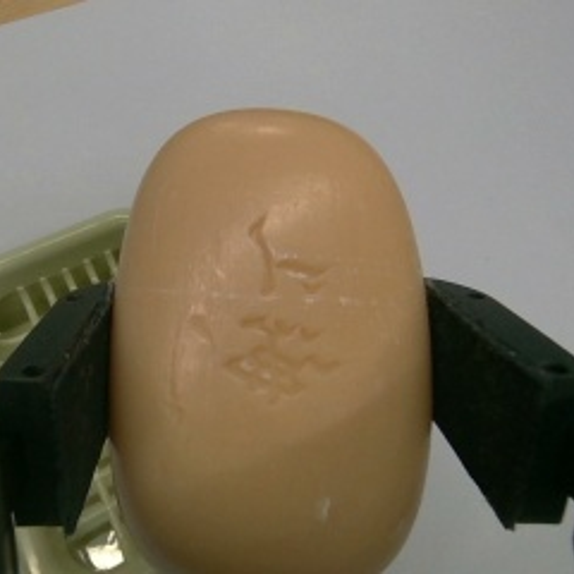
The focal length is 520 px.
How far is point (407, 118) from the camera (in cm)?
26.9
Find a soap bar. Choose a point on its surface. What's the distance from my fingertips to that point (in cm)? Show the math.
Where the fingertips would meet: at (259, 321), depth ≈ 11.4 cm
Soap bar: at (269, 369), depth ≈ 7.5 cm
Ahead = object depth - fingertip depth = 7.5 - 11.4 = -3.9 cm
Right of the fingertips ≈ -0.2 cm
Down from the fingertips ≈ 0.4 cm
Distance = √(ahead² + right² + down²) = √((-3.9)² + (-0.2)² + 0.4²) = 3.9 cm
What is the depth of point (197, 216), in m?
0.082
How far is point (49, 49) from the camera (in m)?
0.296
